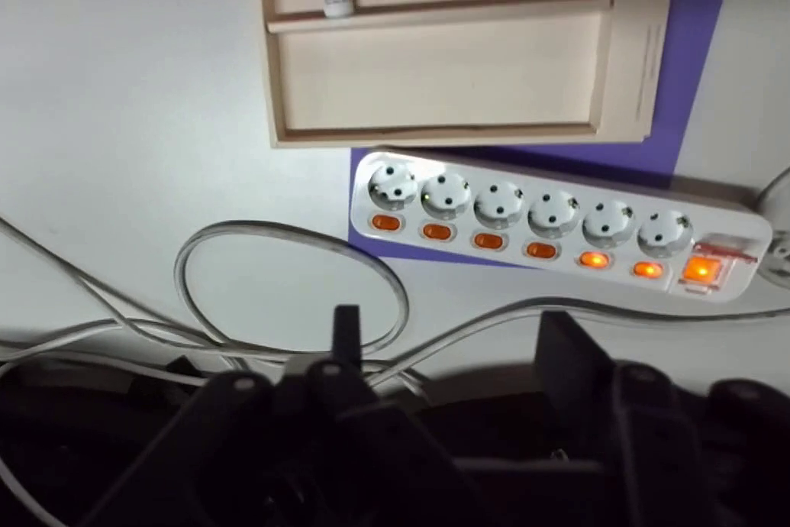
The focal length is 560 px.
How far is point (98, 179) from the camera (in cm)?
50.1
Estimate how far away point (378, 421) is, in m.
0.098
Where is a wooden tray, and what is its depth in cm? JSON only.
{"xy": [627, 84], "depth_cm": 40.5}
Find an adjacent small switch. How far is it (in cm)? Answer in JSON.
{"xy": [647, 269], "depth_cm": 44.2}
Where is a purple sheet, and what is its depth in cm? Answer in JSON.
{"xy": [682, 98], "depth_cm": 41.7}
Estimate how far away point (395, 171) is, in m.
0.446
